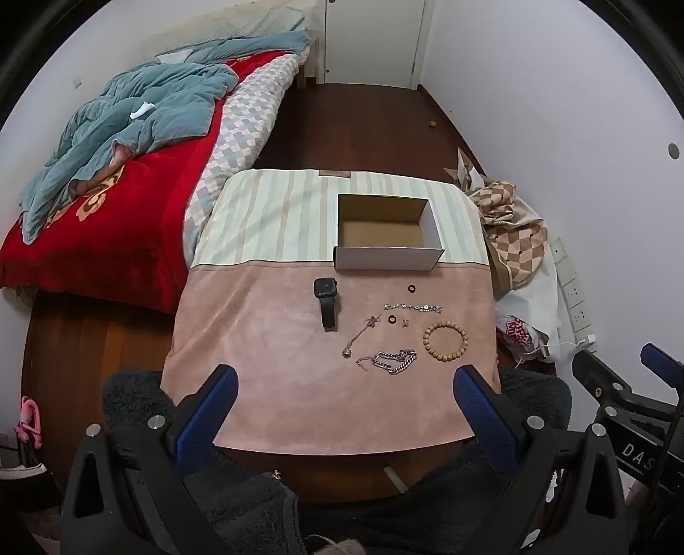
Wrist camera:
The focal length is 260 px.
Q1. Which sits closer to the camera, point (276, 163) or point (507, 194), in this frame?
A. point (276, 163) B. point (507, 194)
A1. B.

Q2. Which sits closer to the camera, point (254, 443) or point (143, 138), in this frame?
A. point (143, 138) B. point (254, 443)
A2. B.

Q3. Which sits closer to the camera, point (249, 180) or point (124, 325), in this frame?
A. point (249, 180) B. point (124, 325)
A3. A.

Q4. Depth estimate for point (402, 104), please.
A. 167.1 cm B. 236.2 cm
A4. A.

